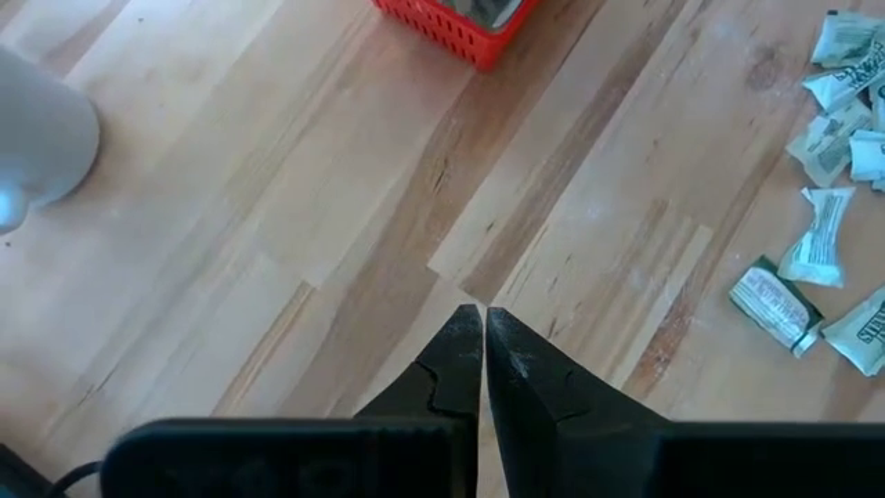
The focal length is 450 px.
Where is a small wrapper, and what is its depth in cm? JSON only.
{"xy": [766, 296], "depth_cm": 25.3}
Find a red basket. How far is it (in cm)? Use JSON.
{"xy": [477, 43], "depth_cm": 25.2}
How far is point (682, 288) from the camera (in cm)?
26.1
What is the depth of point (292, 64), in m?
0.289
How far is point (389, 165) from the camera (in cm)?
27.7
